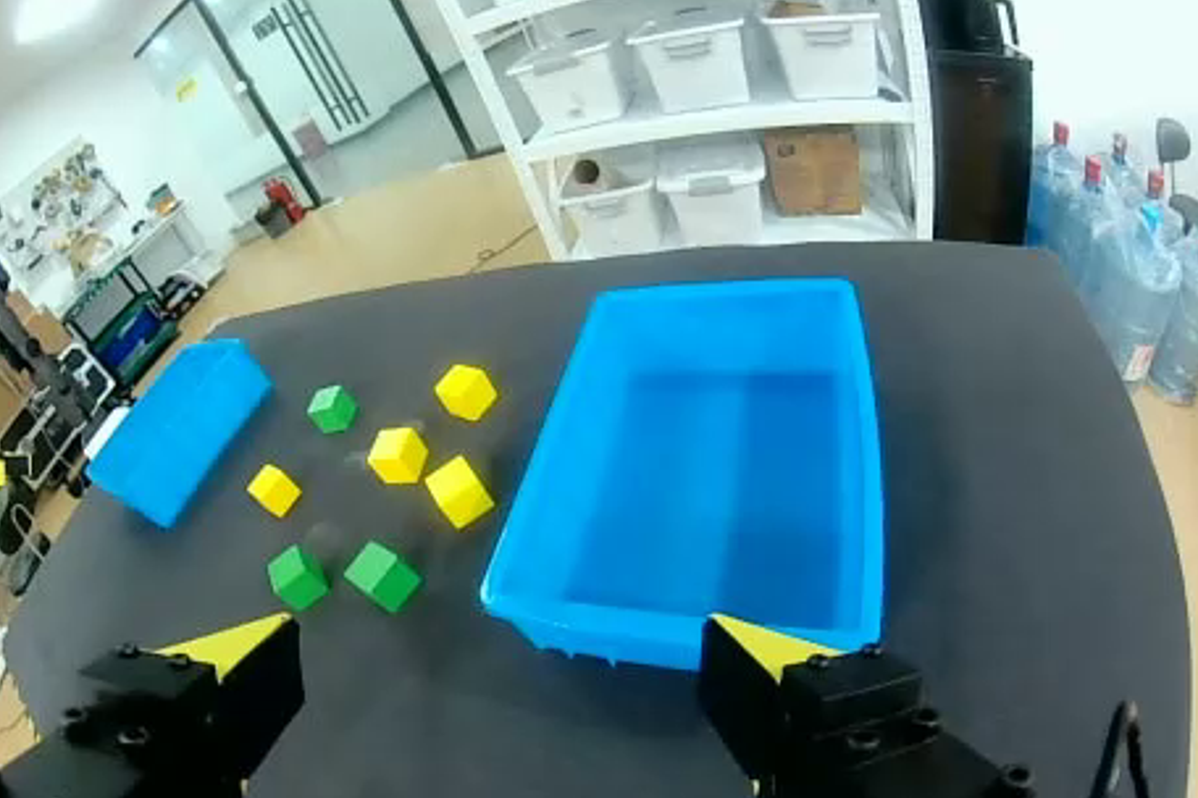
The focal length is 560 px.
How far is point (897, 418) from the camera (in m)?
0.29
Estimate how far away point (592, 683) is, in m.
0.27
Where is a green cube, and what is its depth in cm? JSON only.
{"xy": [377, 573], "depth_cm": 33.3}
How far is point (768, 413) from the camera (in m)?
0.33
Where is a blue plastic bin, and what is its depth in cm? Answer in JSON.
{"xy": [190, 416], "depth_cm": 51.9}
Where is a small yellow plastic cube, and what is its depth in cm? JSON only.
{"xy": [463, 389], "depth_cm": 42.7}
